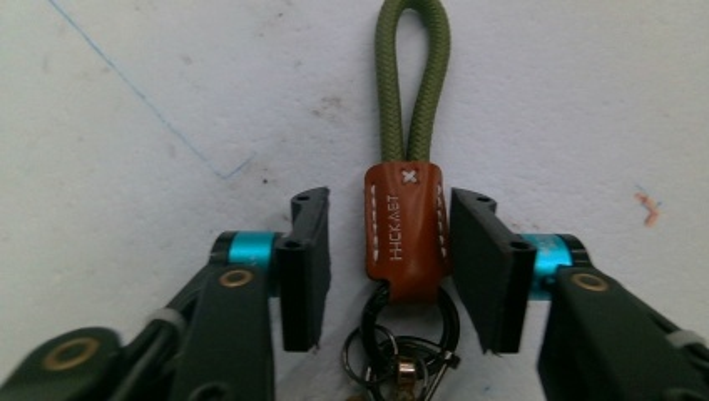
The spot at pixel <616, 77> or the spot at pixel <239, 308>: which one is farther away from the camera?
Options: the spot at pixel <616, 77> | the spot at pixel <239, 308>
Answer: the spot at pixel <616, 77>
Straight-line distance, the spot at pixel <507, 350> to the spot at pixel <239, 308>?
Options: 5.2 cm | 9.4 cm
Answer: 5.2 cm
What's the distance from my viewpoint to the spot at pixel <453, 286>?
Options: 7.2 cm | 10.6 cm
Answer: 10.6 cm
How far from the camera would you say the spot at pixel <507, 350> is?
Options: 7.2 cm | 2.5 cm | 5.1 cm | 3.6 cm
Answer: 7.2 cm
